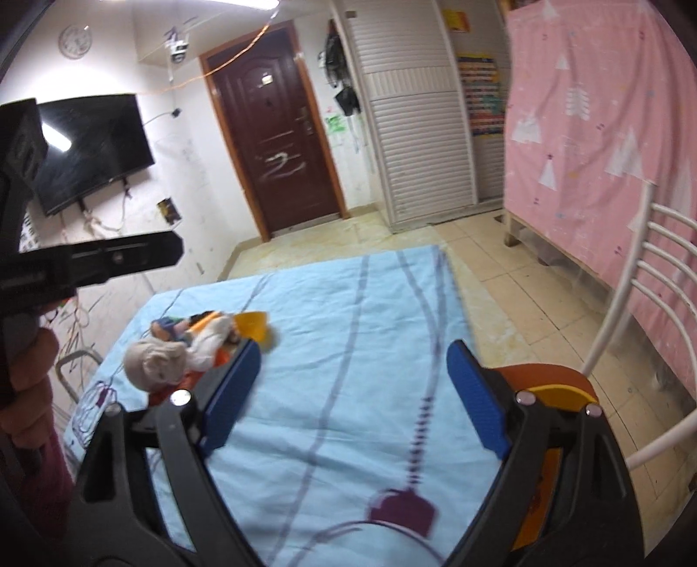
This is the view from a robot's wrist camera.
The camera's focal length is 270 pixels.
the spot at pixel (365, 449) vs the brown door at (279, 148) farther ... brown door at (279, 148)
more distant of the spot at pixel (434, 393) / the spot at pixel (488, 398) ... spot at pixel (434, 393)
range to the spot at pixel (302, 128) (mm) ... 2129
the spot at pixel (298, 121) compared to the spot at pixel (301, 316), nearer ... spot at pixel (301, 316)
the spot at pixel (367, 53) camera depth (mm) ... 1334
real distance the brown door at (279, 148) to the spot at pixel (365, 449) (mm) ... 2505
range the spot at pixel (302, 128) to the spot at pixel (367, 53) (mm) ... 978
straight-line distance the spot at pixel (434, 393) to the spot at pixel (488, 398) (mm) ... 133
